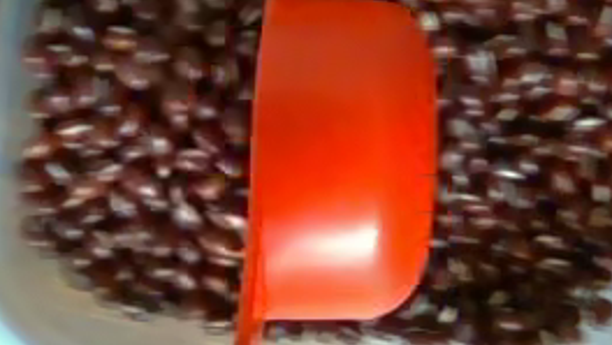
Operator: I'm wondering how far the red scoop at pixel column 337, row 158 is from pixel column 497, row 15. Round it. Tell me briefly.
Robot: Straight line: 0.07 meters.
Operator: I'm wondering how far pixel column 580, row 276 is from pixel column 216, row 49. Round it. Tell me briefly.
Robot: Straight line: 0.10 meters.
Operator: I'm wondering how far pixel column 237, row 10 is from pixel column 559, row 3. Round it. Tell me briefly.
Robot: Straight line: 0.06 meters.
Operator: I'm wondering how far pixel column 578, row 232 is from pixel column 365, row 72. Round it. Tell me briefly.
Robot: Straight line: 0.09 meters.
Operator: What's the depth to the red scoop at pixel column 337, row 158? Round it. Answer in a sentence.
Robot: I'd estimate 0.11 meters.
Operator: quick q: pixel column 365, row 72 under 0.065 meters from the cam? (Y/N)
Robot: N.
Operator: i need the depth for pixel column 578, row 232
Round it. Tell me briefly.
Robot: Somewhere near 0.18 meters.
